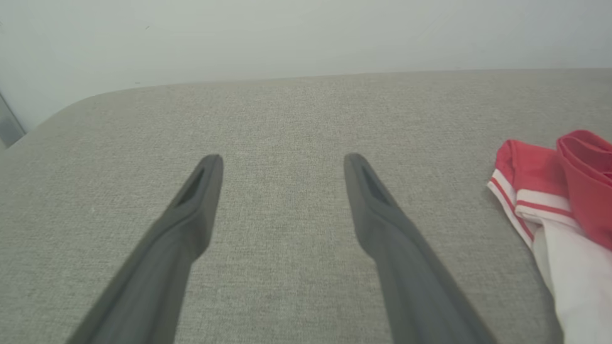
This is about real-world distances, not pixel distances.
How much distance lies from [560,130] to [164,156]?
1.203ft

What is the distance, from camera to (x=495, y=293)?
179mm

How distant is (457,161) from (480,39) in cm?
41.3

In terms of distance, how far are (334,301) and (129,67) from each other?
0.63 meters

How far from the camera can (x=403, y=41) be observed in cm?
54.4

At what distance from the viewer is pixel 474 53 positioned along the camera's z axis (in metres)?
0.55

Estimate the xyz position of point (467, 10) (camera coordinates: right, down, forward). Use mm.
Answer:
(281, -279, 506)

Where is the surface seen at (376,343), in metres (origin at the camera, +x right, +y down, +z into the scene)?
(0.036, 0.088, 0.165)

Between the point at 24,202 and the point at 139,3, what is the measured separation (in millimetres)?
423

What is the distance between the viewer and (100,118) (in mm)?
361

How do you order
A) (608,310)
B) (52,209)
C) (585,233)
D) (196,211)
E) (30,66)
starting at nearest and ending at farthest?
(196,211) < (608,310) < (585,233) < (52,209) < (30,66)

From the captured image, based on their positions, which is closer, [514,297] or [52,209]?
[514,297]

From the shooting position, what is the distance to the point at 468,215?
21.6 centimetres

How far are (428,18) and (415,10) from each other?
0.093 ft

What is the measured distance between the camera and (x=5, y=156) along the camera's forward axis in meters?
0.33

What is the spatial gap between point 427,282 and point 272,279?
138 mm

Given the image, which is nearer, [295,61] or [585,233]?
[585,233]

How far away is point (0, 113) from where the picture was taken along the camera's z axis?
65.4 centimetres

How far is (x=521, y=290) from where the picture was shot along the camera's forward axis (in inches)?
7.04

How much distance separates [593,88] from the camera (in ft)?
1.13

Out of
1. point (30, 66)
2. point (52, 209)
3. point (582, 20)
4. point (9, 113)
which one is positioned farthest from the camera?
point (9, 113)

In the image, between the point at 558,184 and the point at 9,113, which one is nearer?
the point at 558,184

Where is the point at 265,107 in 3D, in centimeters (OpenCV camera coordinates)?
(-4.6, -7.5, 34.8)
